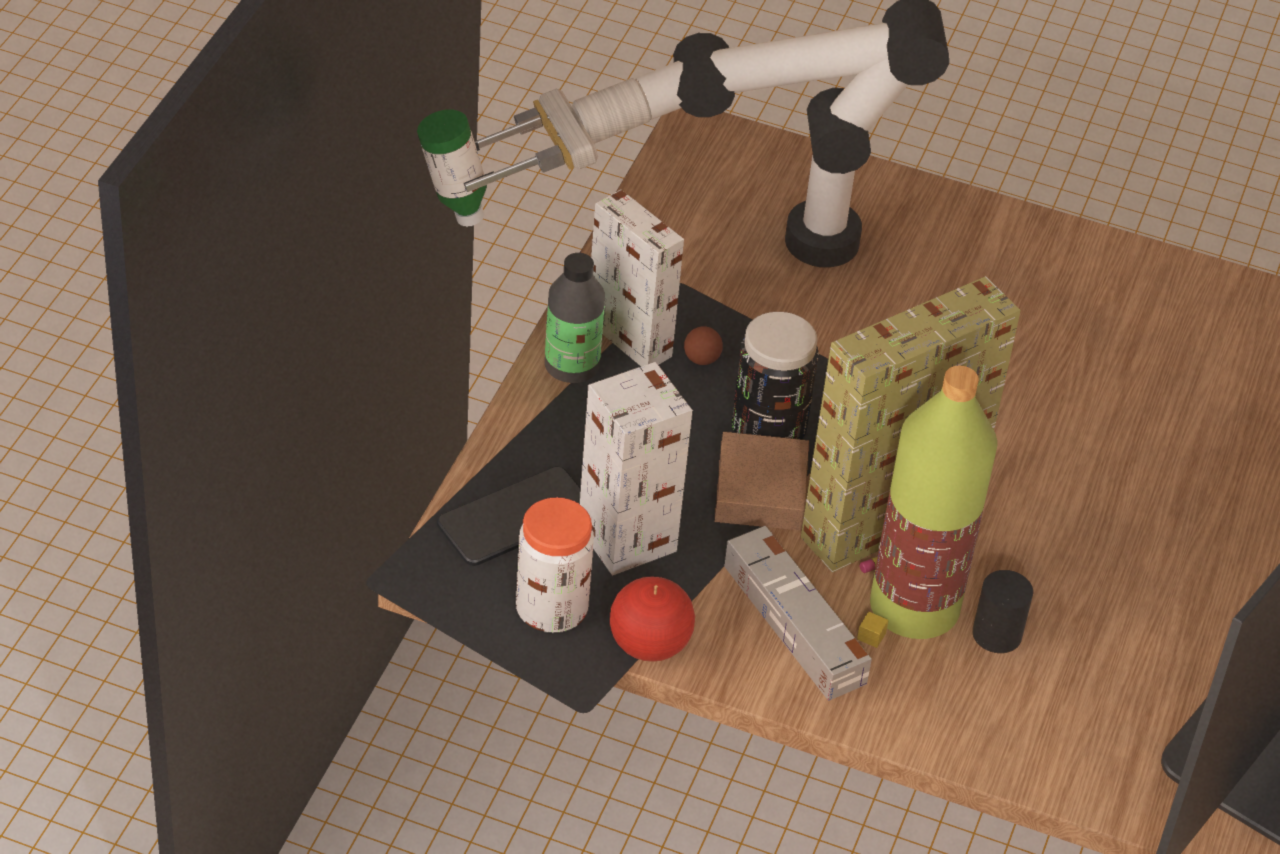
<question>What distance separates the bottle at column 574, row 321 from the jar at column 775, row 377 in feet? Digits only.</question>
<answer>0.7</answer>
<question>Which of the jar at column 775, row 377 or the point at column 402, row 315 is the shorter distance from the camera?</question>
<answer>jar at column 775, row 377</answer>
<question>What's the distance from my viewpoint to the point at column 812, row 527 in feet? Digits only.</question>
<answer>9.4</answer>
<question>From the camera, how far is the point at column 1242, row 529 in feet? Digits only.</question>
<answer>9.6</answer>
<question>What distance is there between the box at column 637, row 277 and the point at column 812, row 527 in feet? Digits only.</question>
<answer>1.0</answer>
